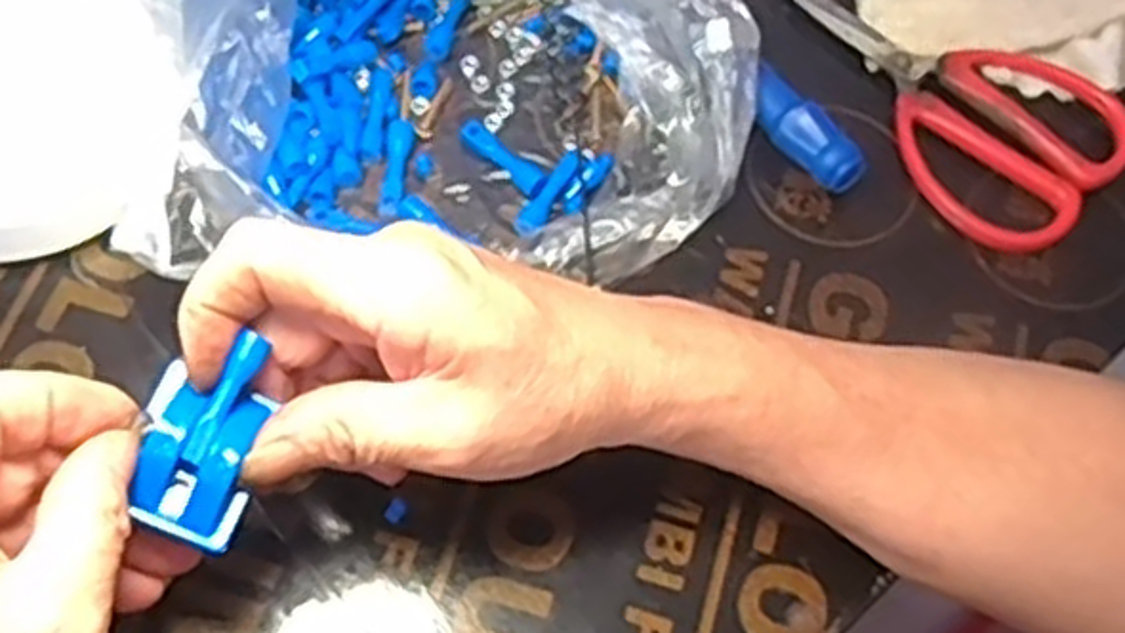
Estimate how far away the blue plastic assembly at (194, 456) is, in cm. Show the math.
Edges: (247, 329), (182, 544)
True size ~ 6.0 cm
Size in the image = sqrt((247 - 182)**2 + (544 - 329)**2) = 225 px
Focal length ~ 1210 px
Depth = focal length * true size / size in the image = 1210 * 6.0 / 225 = 32.3 cm
